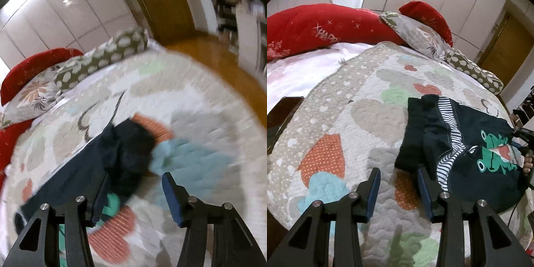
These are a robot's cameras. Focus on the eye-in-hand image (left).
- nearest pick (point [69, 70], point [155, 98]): point [155, 98]
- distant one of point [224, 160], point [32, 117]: point [32, 117]
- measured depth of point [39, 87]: 47.0 centimetres
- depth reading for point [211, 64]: 106.2 centimetres
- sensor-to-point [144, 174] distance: 14.7 centimetres
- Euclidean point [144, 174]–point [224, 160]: 9.8 centimetres
